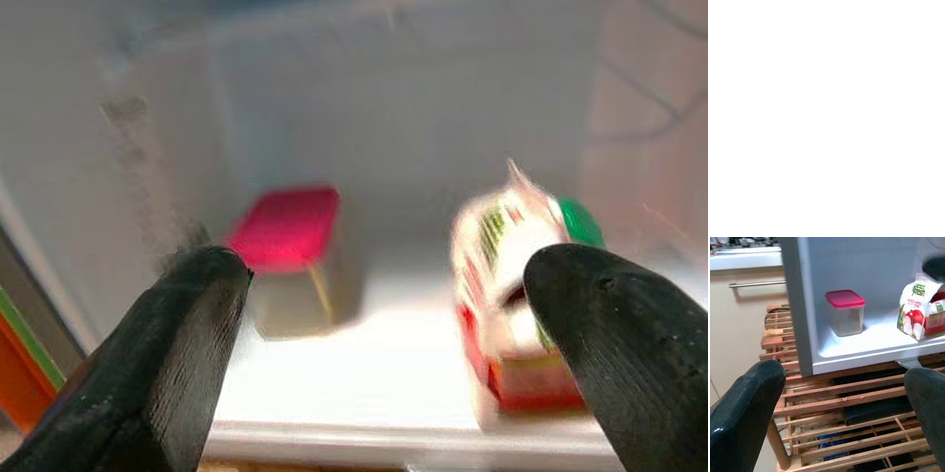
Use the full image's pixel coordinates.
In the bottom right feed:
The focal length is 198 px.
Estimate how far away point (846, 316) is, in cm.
36.3
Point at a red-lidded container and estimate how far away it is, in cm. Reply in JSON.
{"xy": [844, 312], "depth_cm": 35.8}
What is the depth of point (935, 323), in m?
0.341
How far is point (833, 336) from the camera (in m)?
0.386
